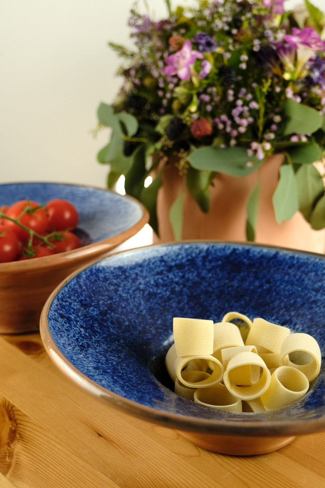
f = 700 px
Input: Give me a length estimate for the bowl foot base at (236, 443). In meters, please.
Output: I'd guess 0.072 m.
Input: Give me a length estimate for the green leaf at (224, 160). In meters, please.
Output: I'd guess 0.065 m.
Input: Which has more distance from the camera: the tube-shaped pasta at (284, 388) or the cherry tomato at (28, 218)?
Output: That's the cherry tomato.
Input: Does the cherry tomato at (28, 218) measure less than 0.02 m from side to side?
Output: Nope
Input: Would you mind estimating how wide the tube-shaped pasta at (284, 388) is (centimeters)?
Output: 2.4 cm wide.
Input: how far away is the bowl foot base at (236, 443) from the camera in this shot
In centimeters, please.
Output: It's roughly 44.6 cm from the lens.
